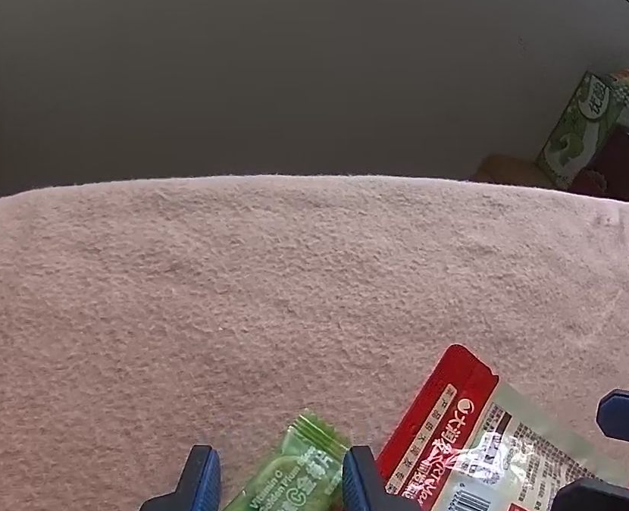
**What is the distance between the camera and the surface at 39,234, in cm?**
15.9 cm

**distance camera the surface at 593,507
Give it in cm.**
8.7 cm

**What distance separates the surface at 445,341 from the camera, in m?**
0.170 m

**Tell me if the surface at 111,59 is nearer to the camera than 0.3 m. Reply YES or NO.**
NO

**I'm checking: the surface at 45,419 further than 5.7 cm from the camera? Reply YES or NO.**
YES

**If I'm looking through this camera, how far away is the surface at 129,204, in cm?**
18.1 cm

